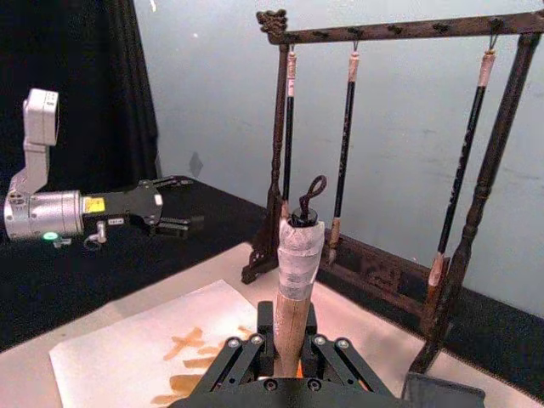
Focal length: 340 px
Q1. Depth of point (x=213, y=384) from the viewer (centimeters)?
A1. About 11.1 centimeters

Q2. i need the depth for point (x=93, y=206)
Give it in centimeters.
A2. About 42.4 centimeters

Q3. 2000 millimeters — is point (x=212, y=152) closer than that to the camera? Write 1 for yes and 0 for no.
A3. 1

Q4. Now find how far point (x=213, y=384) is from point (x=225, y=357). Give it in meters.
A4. About 0.013 meters

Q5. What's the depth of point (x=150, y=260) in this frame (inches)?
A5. About 22.1 inches

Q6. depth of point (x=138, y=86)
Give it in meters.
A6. About 0.975 meters

